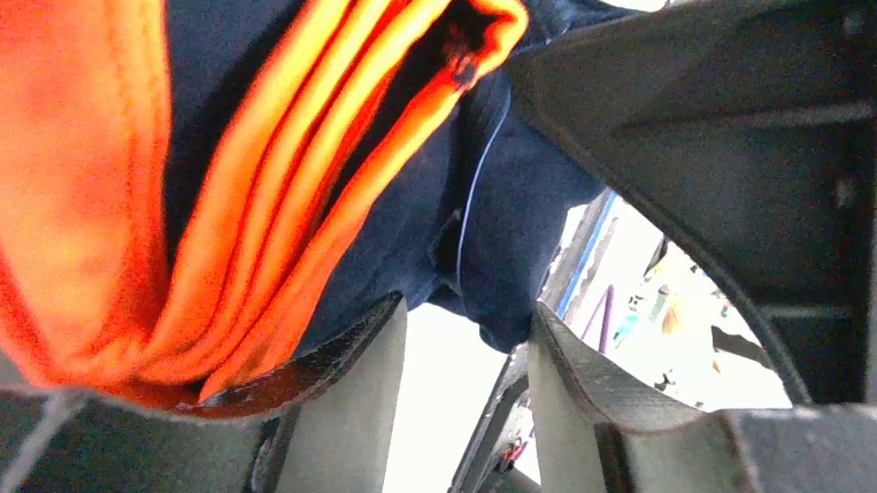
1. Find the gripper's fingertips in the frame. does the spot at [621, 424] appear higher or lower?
lower
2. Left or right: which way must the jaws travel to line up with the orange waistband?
left
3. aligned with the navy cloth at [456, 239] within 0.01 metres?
no
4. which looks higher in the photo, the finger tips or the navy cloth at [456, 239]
the navy cloth at [456, 239]
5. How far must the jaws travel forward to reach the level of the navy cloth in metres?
0.009
